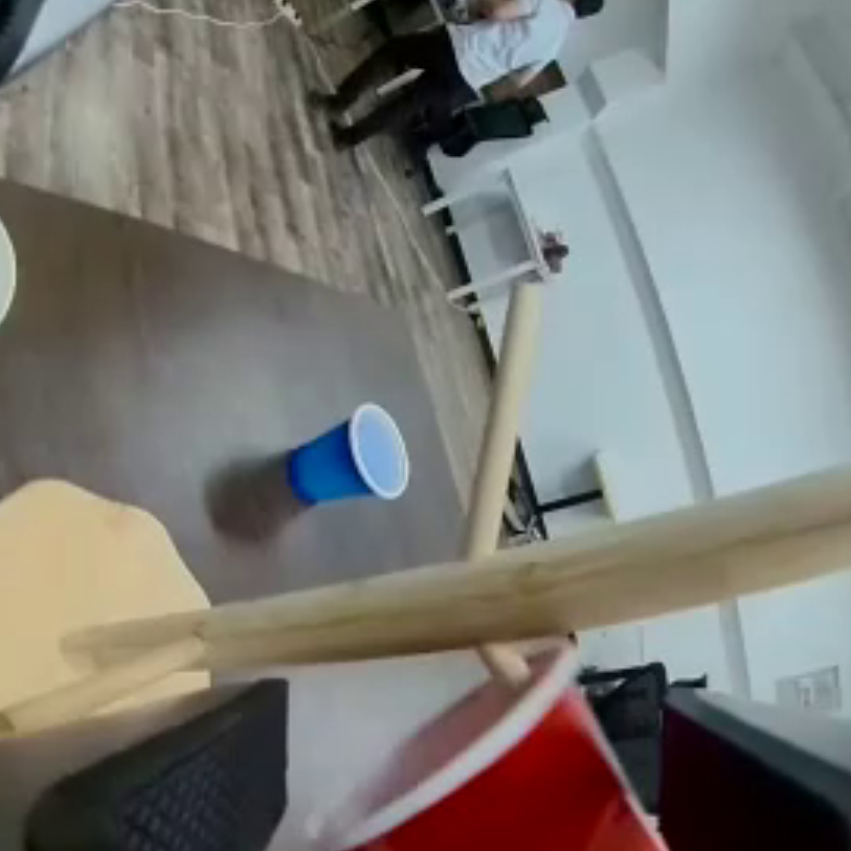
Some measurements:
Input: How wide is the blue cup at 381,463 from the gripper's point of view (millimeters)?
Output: 57mm
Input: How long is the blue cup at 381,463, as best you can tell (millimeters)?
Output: 92mm
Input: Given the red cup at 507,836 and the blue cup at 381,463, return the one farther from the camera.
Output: the blue cup
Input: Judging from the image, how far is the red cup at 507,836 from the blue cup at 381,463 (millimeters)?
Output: 314mm
